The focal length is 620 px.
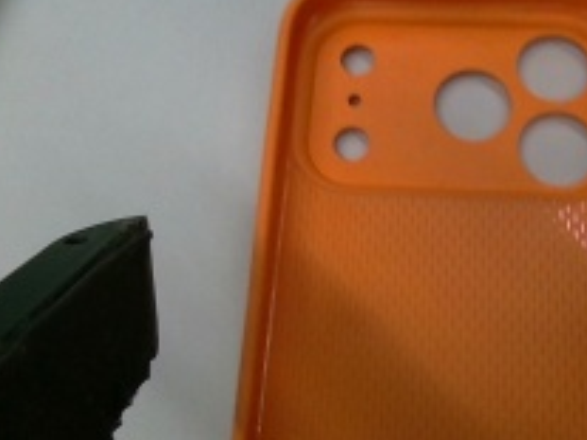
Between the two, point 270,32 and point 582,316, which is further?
point 270,32

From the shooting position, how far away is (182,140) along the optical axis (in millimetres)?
139

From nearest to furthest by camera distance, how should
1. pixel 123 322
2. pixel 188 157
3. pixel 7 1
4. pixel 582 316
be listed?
pixel 123 322, pixel 582 316, pixel 188 157, pixel 7 1

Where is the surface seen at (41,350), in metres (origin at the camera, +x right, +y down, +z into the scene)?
(-0.025, 0.013, 0.067)

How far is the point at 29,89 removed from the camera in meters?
0.151

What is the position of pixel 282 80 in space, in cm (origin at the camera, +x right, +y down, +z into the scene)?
(-0.2, -2.9, 13.1)

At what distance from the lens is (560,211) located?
11.6 cm

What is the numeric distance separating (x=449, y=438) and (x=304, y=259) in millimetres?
43

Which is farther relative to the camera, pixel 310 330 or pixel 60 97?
pixel 60 97

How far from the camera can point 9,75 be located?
0.153 metres

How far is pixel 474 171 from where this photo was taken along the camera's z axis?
0.122m

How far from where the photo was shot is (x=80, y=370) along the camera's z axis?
0.073 meters

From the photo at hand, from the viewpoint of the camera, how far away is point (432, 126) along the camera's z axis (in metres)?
0.127

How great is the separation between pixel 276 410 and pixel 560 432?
0.171 ft

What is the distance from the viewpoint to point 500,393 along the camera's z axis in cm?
11.0

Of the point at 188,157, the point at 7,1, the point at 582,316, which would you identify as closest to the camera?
the point at 582,316

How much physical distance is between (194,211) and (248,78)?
0.033 metres

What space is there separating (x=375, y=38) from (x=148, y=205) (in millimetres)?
62

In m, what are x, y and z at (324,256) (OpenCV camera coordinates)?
(0.007, 0.007, 0.123)

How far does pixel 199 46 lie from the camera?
0.145 m

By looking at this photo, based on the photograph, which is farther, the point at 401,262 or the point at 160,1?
the point at 160,1

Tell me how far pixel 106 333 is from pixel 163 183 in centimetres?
6.3

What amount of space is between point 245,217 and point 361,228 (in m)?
0.025
